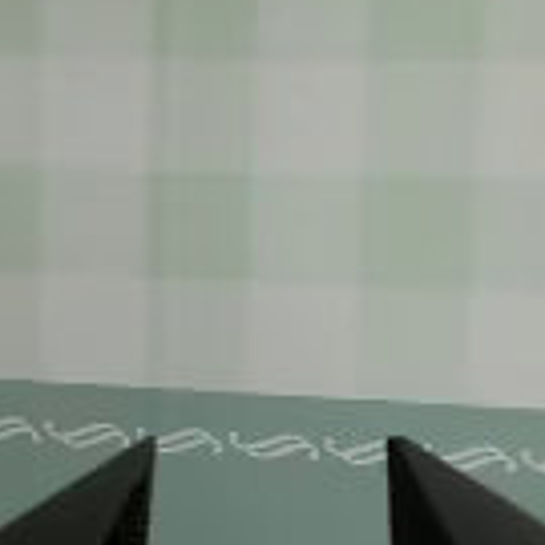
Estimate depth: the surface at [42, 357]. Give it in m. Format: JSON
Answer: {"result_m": 0.350}
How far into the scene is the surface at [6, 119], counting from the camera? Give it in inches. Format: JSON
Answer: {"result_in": 13.7}
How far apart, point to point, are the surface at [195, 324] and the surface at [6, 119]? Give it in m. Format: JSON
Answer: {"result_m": 0.105}
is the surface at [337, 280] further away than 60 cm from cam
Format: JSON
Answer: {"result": false}
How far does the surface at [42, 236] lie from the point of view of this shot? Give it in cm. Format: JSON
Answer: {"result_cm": 34.8}
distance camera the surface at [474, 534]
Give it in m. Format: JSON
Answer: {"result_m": 0.144}
